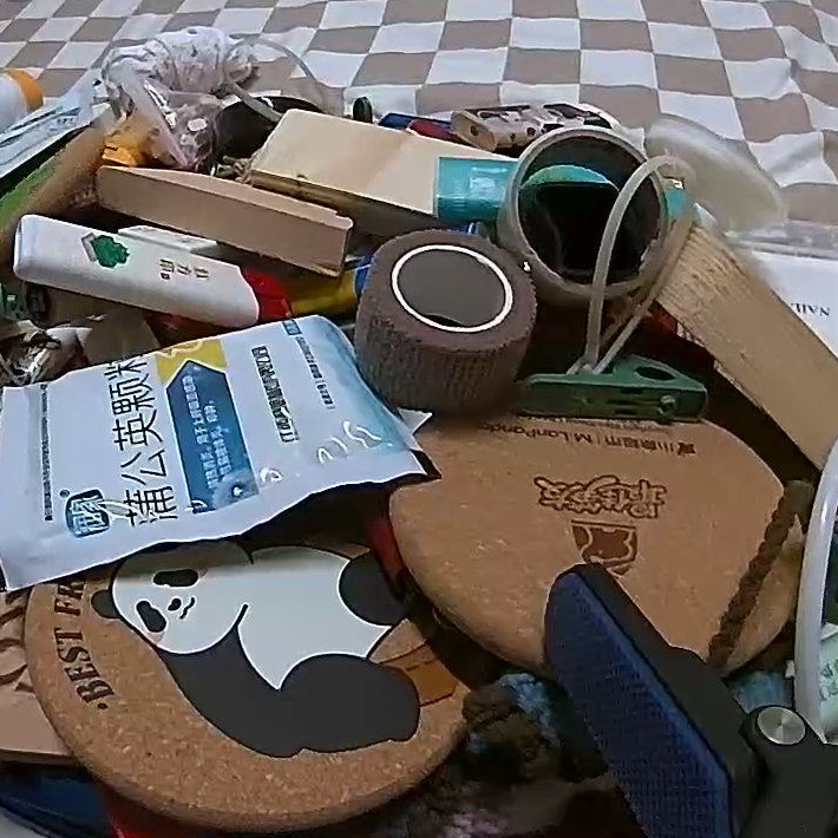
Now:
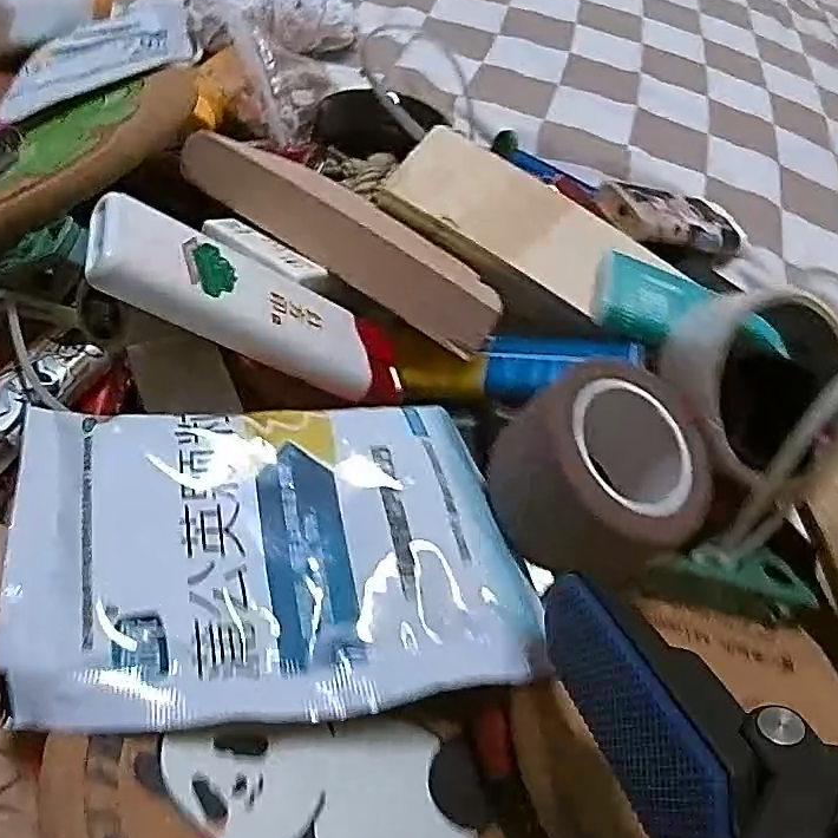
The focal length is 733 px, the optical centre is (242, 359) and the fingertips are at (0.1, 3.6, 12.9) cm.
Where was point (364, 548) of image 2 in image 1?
[251, 417]
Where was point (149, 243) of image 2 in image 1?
[56, 241]
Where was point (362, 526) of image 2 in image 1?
[249, 404]
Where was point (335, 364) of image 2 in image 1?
[224, 301]
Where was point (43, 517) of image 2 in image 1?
[17, 454]
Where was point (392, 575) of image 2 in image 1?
[273, 430]
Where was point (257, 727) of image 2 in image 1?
[179, 553]
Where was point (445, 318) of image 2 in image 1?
[307, 247]
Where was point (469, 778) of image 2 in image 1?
[379, 586]
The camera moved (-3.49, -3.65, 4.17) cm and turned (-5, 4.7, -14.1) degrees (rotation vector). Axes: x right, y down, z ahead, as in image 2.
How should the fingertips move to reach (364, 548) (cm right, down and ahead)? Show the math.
Same point in image 1: (251, 417)
Lens distortion: small
Without the rotation = (251, 417) rotated by (5, -4.7, 14.1) degrees = (185, 347)
Shift in y = 347 - 548 = -201 px
Pixels from centre = 347 - 359 = -12 px
Depth = (focal length · move down - pixels from centre · move ahead) / shift = (733 · (-3.65) - (-12) · 4.17) / (-201) = (-2675.45 - (-50.04)) / (-201) = -2625.41 / (-201) = 13.1 cm
Right of the camera ≈ 2.3 cm
Down from the camera ≈ 3.5 cm
From the fingertips = (right, down, depth) - fingertips = (2.3, 3.5, 13.1) - (0.1, 3.6, 12.9) = (2.2, -0.1, 0.2) cm
Between the fingers? maybe
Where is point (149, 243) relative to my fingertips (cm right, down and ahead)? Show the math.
Same point in image 1: (56, 241)
Lens distortion: small
Without the rotation = (56, 241) rotated by (5, -4.7, 14.1) degrees = (31, 120)
Shift in y = 120 - 243 = -123 px
Pixels from centre = 120 - 359 = -239 px
Depth = (focal length · move down - pixels from centre · move ahead) / shift = (733 · (-3.65) - (-239) · 4.17) / (-123) = (-2675.45 - (-996.63)) / (-123) = -1678.82 / (-123) = 13.6 cm
Right of the camera = (x - centre x) · depth / focal length = (149 - 242) · 13.6 / 733 = -1.7 cm
Down from the camera = (y - centre y) · depth / focal length = (243 - 359) · 13.6 / 733 = -2.2 cm
From the fingertips = (right, down, depth) - fingertips = (-1.7, -2.2, 13.6) - (0.1, 3.6, 12.9) = (-1.8, -5.8, 0.7) cm
Between the fingers? no
